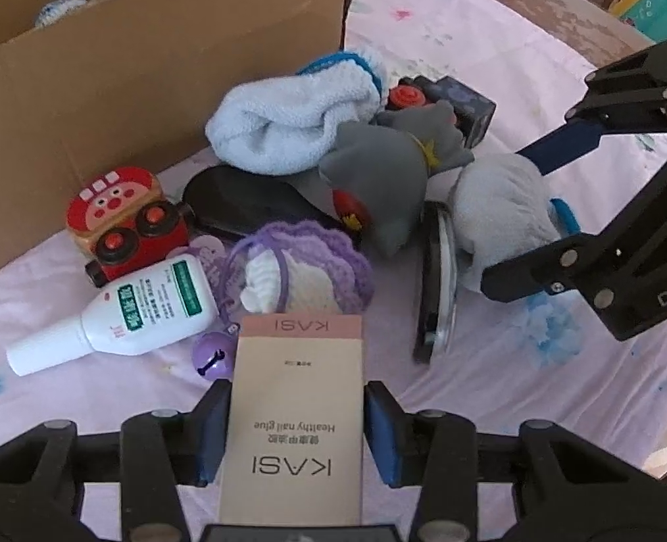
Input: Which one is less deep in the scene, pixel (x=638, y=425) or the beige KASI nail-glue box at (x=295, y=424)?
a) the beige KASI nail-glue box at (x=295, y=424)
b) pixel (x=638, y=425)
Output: a
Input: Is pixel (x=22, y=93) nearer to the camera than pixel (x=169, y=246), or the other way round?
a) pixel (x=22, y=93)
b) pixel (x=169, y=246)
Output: a
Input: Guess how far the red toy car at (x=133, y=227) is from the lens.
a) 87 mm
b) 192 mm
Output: b
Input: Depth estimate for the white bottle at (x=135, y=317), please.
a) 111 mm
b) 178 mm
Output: b
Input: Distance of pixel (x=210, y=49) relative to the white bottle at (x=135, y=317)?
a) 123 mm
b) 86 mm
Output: a
